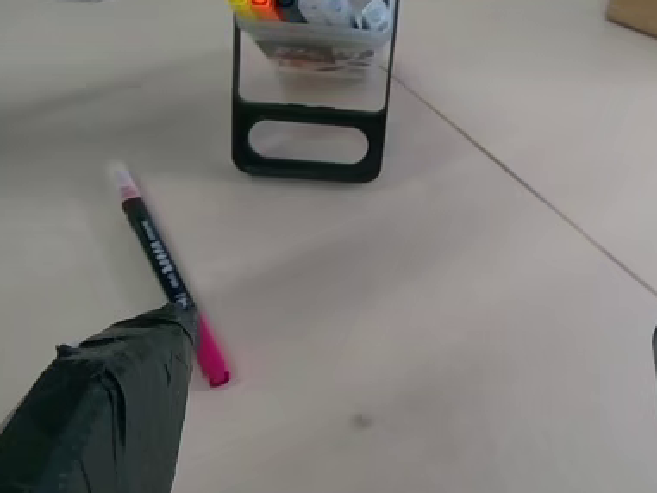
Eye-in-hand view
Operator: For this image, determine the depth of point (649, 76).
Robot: The camera is 44.4 centimeters from point (649, 76).
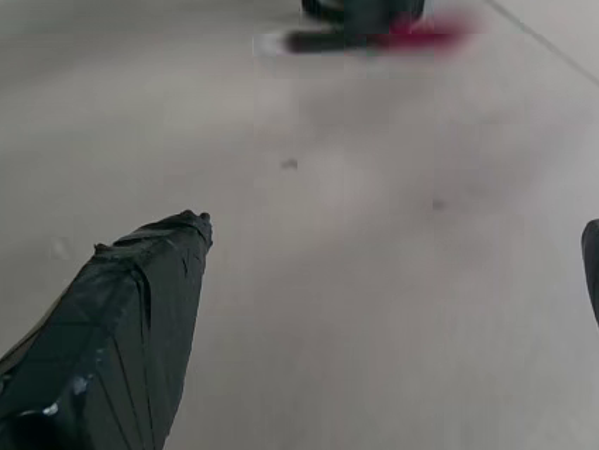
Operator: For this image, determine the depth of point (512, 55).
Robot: The camera is 32.8 centimeters from point (512, 55).
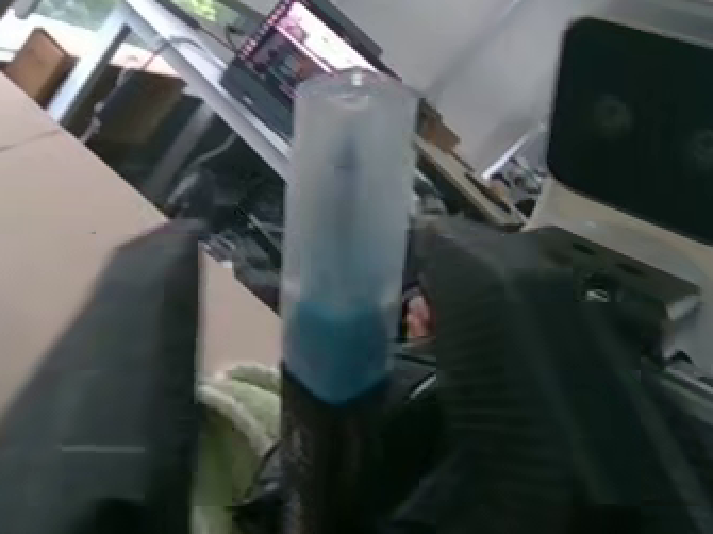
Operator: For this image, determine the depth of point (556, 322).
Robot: The camera is 8.4 centimeters from point (556, 322).
